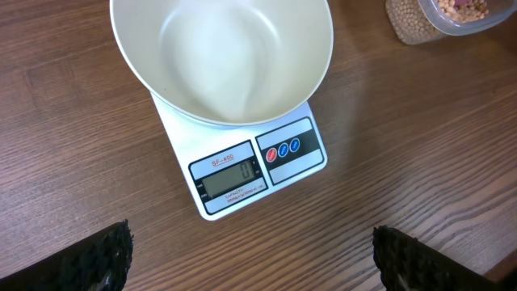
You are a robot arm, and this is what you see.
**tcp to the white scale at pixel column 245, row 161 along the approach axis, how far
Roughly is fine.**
16 centimeters in the pointing direction.

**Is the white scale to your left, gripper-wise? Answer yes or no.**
Yes.

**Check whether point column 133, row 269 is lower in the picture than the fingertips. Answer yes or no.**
Yes.

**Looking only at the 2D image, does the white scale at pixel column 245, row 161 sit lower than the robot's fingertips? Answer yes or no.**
No.

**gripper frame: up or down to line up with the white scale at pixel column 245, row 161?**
It's down.

